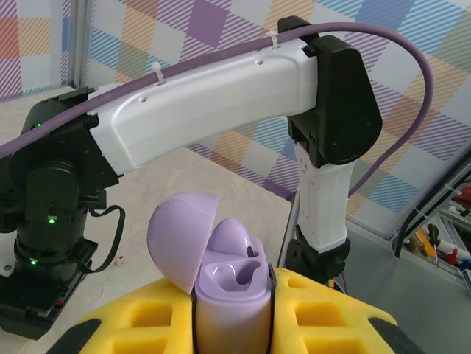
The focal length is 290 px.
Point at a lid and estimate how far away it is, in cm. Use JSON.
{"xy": [180, 232], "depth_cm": 6.9}
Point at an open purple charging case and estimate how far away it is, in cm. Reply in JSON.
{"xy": [228, 299], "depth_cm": 6.7}
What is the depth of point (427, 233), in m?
0.87
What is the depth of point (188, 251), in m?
0.07
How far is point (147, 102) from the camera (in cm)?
21.2
